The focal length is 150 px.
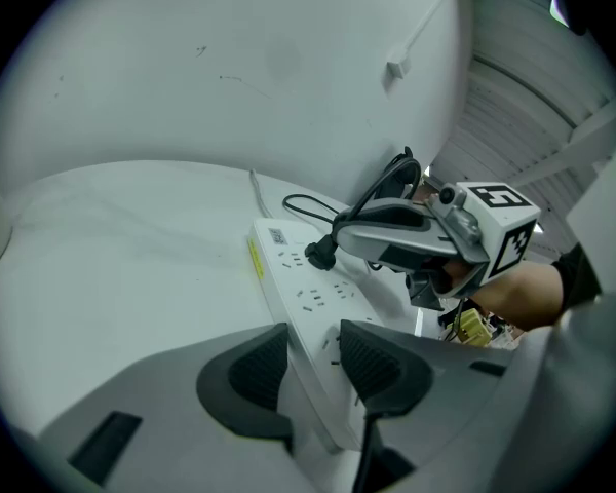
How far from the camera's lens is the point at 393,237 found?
0.11 metres

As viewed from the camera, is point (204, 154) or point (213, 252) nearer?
point (213, 252)

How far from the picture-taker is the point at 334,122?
1.388ft

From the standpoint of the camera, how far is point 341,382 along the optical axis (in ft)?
0.32

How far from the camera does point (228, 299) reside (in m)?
0.12

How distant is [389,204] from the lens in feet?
0.48

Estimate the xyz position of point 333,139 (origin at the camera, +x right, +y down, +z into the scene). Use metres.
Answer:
(0.085, -0.378, 0.475)

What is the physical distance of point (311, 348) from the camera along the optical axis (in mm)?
97

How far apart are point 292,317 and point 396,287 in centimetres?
25.5

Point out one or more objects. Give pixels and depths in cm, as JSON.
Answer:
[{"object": "black plug", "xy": [319, 254], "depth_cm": 15.3}, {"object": "strip", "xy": [294, 277], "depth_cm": 13.5}]

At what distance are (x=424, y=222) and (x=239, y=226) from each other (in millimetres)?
211

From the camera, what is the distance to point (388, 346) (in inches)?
2.59

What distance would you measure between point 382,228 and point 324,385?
0.13m

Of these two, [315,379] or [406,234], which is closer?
[315,379]

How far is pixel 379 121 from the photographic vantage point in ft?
1.76

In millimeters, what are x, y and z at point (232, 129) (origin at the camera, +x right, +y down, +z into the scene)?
(-170, -259, 279)

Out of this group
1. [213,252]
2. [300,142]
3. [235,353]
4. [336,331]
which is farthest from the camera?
[300,142]

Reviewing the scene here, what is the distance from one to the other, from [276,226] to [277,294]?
0.08 meters
